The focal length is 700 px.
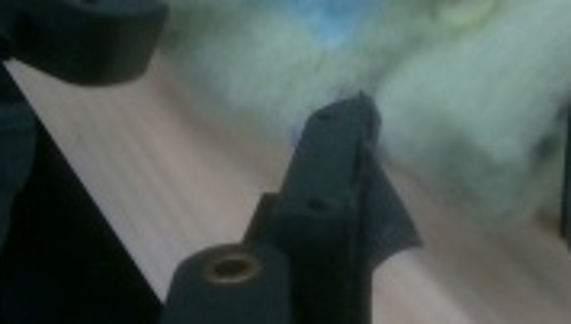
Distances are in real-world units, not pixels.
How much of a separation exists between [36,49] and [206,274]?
2.75 inches

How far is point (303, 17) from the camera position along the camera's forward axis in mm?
112

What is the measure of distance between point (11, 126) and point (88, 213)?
0.058 m

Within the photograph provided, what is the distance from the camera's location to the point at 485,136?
0.092 metres

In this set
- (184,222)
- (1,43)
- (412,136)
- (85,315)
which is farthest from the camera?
(85,315)

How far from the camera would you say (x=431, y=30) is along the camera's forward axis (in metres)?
0.099

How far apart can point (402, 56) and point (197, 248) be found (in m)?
0.080

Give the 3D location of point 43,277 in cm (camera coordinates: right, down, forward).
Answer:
(-8.3, 4.0, 26.7)

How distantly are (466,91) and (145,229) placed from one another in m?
0.099

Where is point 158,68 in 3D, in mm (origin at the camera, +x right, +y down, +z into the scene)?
(-32, -24, 185)

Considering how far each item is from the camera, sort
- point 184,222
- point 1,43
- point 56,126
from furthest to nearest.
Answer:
1. point 56,126
2. point 184,222
3. point 1,43

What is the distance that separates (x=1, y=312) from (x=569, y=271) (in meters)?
0.208

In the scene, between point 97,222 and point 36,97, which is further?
point 97,222

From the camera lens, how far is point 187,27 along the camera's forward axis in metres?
0.128

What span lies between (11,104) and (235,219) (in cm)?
17.8

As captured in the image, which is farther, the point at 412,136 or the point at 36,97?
the point at 36,97

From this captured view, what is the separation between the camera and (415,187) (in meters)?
0.147

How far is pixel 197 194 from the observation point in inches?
6.66

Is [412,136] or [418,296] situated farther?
[418,296]

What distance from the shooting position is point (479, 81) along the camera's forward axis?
0.093 metres

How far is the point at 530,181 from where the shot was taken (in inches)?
3.93

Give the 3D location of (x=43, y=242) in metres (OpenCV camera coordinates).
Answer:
(-0.085, 0.028, 0.271)

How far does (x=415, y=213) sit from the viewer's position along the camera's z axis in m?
0.146
